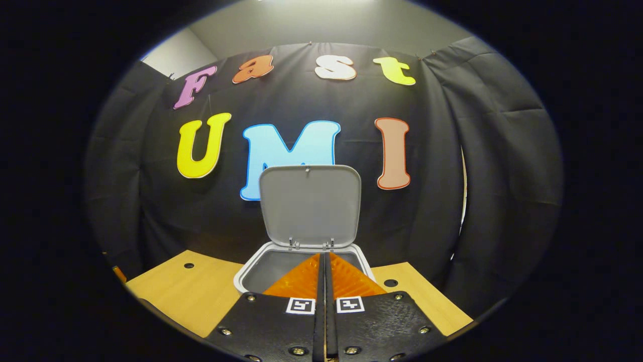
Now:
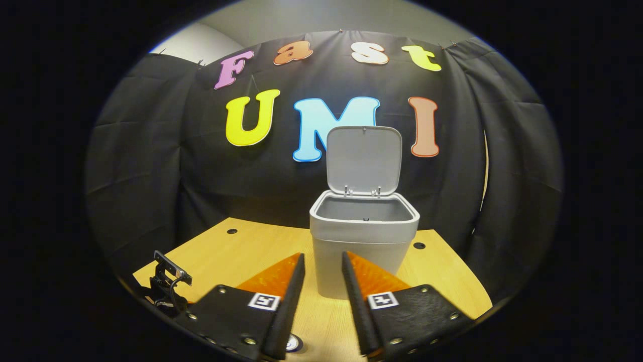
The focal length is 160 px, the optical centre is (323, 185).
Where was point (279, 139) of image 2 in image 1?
[228, 171]
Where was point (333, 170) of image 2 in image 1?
[272, 219]
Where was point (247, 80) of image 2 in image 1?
[204, 100]
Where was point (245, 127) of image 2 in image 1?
[194, 157]
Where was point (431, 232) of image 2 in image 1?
[404, 265]
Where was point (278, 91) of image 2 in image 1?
[229, 115]
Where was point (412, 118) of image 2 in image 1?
[378, 144]
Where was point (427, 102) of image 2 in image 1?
[398, 124]
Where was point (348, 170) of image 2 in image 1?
[292, 218]
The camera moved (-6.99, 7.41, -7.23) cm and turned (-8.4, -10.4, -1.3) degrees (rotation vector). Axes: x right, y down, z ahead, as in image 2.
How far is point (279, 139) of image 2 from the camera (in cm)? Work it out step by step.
Same point in image 1: (228, 171)
Lens distortion: too large to triangulate
Estimated depth ≈ 61.6 cm
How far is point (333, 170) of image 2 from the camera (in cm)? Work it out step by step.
Same point in image 1: (272, 219)
Lens distortion: too large to triangulate
Estimated depth ≈ 40.5 cm
